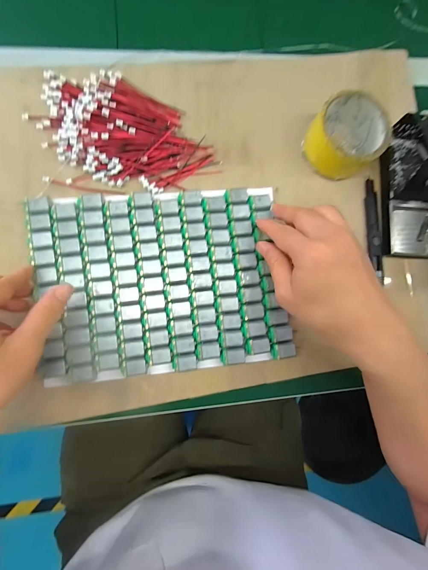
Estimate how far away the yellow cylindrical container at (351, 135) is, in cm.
34.0
